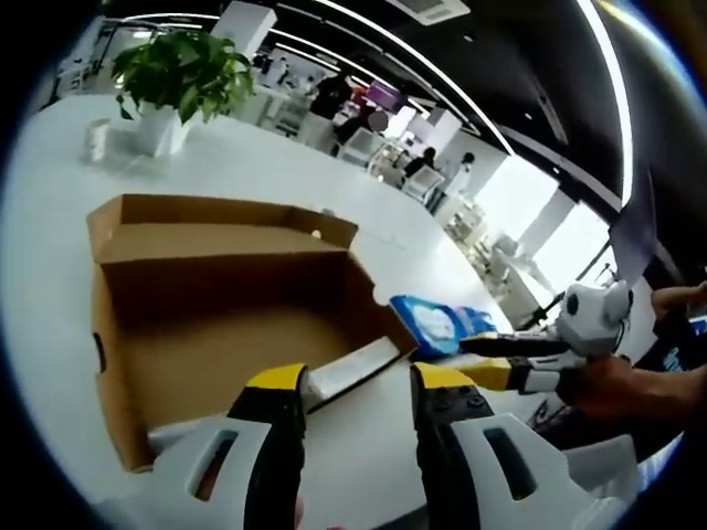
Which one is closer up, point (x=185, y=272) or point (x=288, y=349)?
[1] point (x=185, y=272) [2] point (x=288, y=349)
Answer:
1
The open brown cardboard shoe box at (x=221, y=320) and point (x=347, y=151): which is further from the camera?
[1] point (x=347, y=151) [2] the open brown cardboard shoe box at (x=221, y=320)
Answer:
1
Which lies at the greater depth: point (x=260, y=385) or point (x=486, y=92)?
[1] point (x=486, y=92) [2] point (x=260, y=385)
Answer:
1
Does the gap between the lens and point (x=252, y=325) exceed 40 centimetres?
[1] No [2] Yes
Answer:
1
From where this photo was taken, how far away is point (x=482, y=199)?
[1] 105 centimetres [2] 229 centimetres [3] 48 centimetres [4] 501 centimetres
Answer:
4
